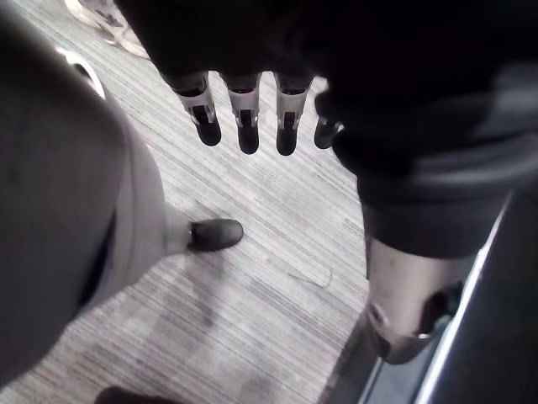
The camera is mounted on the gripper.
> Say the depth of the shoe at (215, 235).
53.4cm.
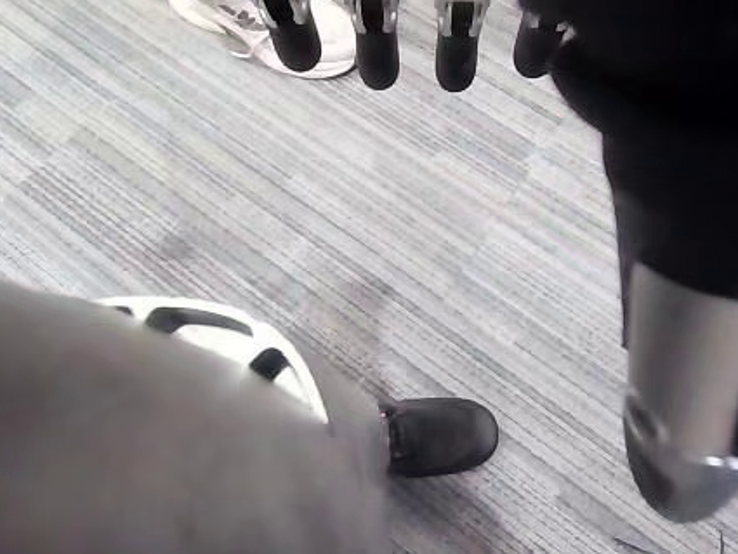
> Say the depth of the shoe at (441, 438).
50.1cm.
